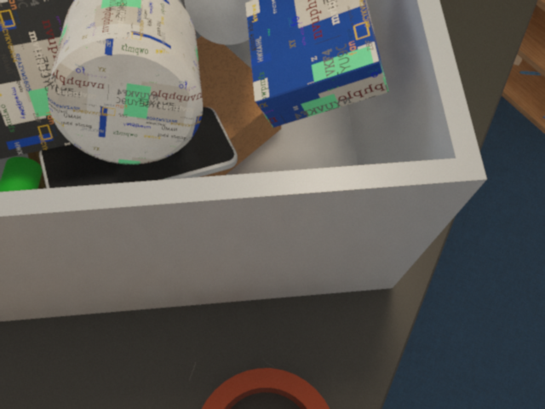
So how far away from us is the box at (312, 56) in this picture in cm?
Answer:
32.9 centimetres
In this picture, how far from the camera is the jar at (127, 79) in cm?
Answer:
30.5 centimetres
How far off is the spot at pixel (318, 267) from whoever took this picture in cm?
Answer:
39.7 centimetres
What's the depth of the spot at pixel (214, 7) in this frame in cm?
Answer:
38.0 centimetres
